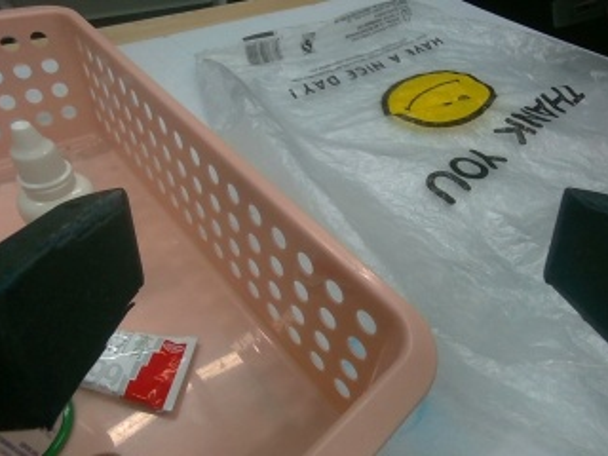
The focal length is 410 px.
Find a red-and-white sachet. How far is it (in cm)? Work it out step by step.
Location: (145, 369)
Opposite edges: (127, 400), (149, 335)
Apparent size = sqrt((149 - 127)**2 + (400 - 335)**2) = 69 px
Physical size ~ 2.7 cm
Depth = focal length * physical size / apparent size = 410 * 2.7 / 69 = 16.0 cm
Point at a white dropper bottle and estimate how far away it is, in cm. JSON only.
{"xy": [42, 175], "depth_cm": 16.4}
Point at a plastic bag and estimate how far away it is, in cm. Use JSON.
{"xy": [510, 219], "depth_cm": 26.5}
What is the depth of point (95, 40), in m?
0.218
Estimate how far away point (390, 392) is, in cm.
10.1
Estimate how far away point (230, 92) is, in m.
0.347
